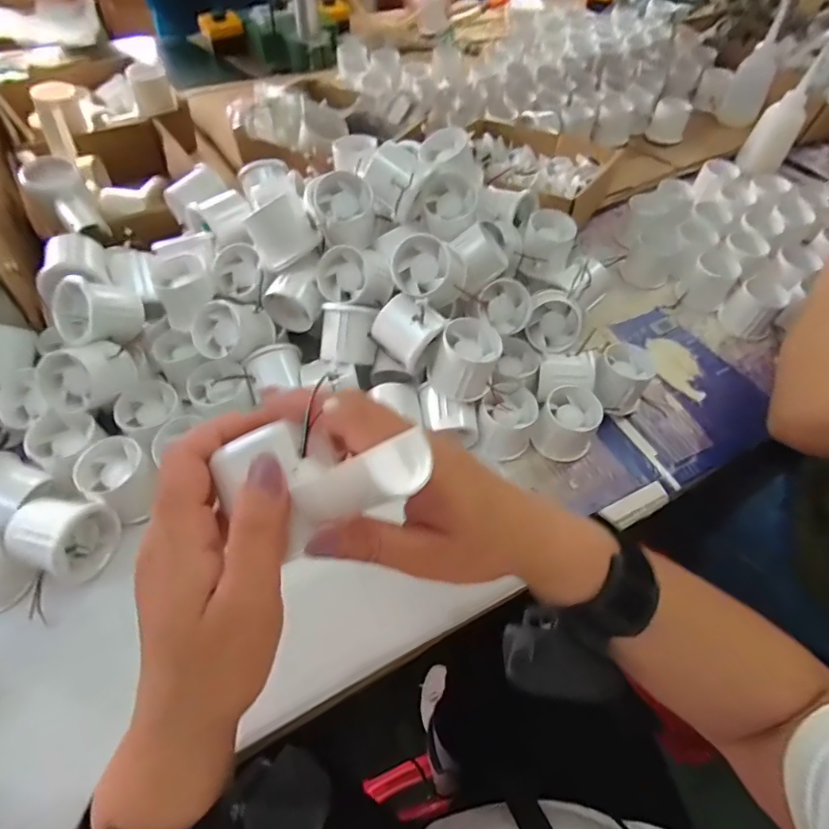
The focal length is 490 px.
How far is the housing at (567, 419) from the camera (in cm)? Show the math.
Edges: (583, 387), (550, 460)
Physical size ~ 7.6 cm
Size in the image = sqrt((583 - 550)**2 + (460 - 387)**2) = 80 px
Depth = focal length * physical size / size in the image = 490 * 7.6 / 80 = 46.5 cm
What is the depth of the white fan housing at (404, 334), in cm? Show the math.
Edges: (424, 302), (388, 356)
Physical size ~ 5.7 cm
Size in the image = sqrt((424 - 388)**2 + (356 - 302)**2) = 65 px
Depth = focal length * physical size / size in the image = 490 * 5.7 / 65 = 43.0 cm
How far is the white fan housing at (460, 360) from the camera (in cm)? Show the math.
Edges: (480, 318), (448, 399)
Physical size ~ 7.6 cm
Size in the image = sqrt((480 - 448)**2 + (399 - 318)**2) = 87 px
Depth = focal length * physical size / size in the image = 490 * 7.6 / 87 = 42.8 cm
